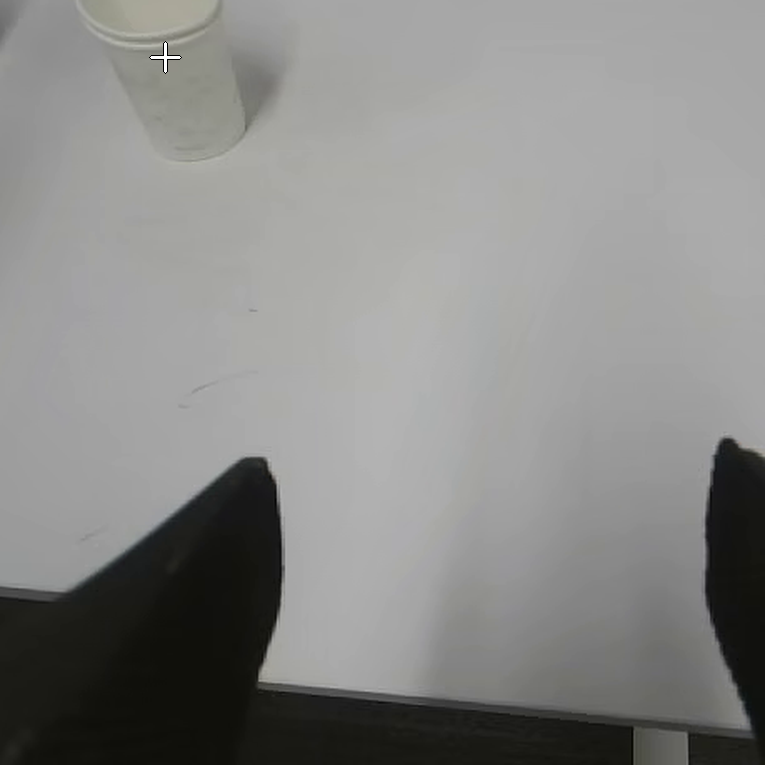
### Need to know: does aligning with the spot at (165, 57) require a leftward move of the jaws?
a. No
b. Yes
b

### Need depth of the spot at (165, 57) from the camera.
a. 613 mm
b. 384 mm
b

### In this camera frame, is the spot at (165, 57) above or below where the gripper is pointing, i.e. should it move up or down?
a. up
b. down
a

